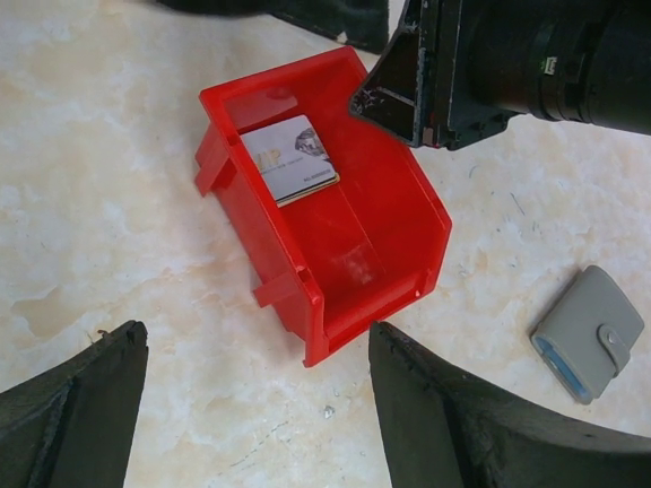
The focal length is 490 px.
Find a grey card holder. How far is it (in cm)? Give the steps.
Position in the image: (589, 331)
Edges: (552, 304), (625, 364)
Apparent size = sqrt((625 - 552)^2 + (364 - 304)^2) = 94 px
Actual size ≈ 8.2 cm
Distance = focal length * actual size / apparent size = 490 * 8.2 / 94 = 42.7 cm
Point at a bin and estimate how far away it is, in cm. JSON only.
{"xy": [301, 282], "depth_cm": 27.2}
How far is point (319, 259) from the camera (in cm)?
37.0
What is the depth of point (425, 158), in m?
0.429
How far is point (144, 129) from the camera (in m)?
0.351
